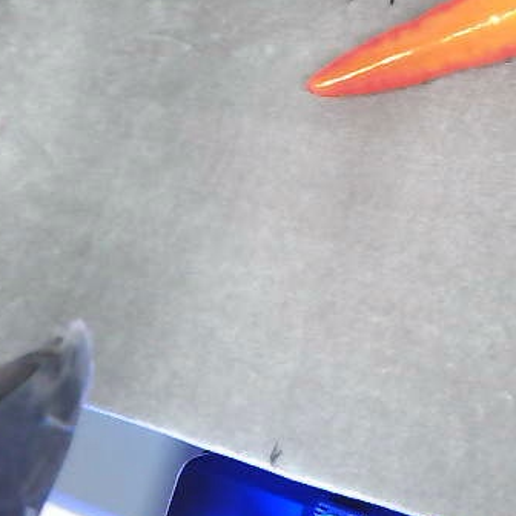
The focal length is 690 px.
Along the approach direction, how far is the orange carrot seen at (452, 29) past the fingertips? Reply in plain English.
In the gripper's forward direction, the gap from the tips to the orange carrot seen at (452, 29) measures 23 centimeters.

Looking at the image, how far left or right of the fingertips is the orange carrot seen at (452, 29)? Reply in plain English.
Compared with the fingertips, the orange carrot seen at (452, 29) sits off to the side by 6 centimeters right.

